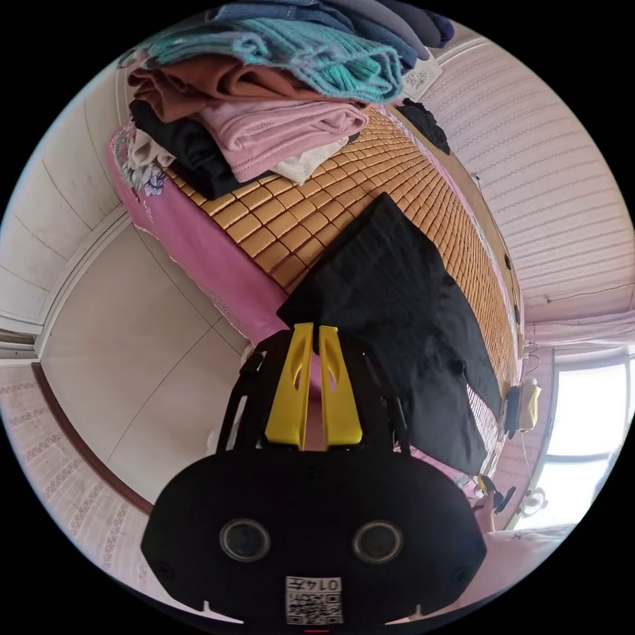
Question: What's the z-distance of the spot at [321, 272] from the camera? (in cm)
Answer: roughly 21.8 cm

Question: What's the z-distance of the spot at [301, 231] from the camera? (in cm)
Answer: roughly 22.5 cm

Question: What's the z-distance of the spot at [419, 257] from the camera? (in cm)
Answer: roughly 30.8 cm

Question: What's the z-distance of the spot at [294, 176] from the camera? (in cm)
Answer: roughly 20.5 cm

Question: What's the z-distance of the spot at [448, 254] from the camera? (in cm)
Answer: roughly 40.6 cm

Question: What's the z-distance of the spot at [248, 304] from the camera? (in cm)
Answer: roughly 21.9 cm

